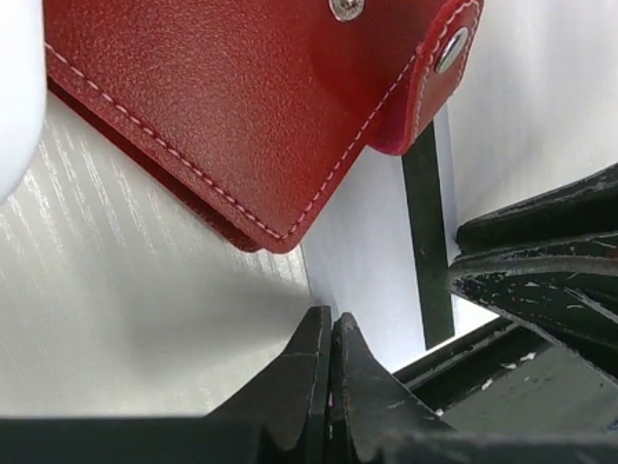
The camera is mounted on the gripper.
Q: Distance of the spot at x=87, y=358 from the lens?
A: About 12.2 centimeters.
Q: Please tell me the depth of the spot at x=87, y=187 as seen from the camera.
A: The depth is 11.4 centimeters.
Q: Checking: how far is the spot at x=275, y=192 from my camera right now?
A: Roughly 11.5 centimeters.
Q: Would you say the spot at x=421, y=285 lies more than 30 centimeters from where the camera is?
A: no
